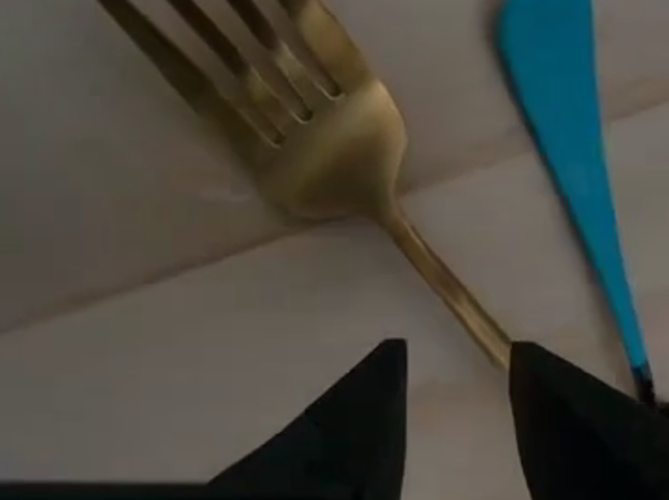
In the gripper's camera frame: up or down to point at the gold fork at (311,122)? up
How big is the sideways gap from the hand to the gold fork at (311,122), and which way? left: 3 cm
